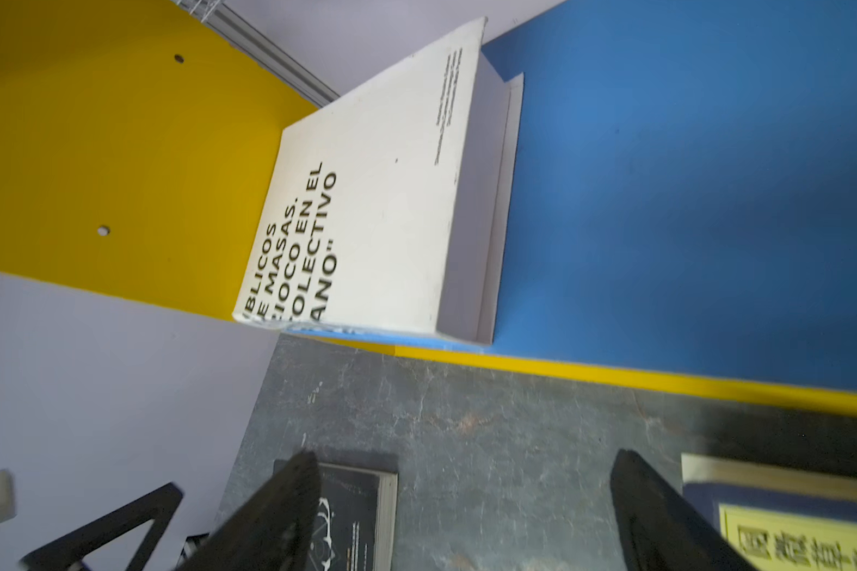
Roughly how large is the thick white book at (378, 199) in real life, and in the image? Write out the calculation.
Physical size ≈ 15.6 cm
Edges: (362, 332), (395, 64)
Size in pixels = √((395 − 362)² + (332 − 64)²) = 270 px
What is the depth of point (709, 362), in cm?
12.6
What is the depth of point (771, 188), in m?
0.13
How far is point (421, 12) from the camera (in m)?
0.44
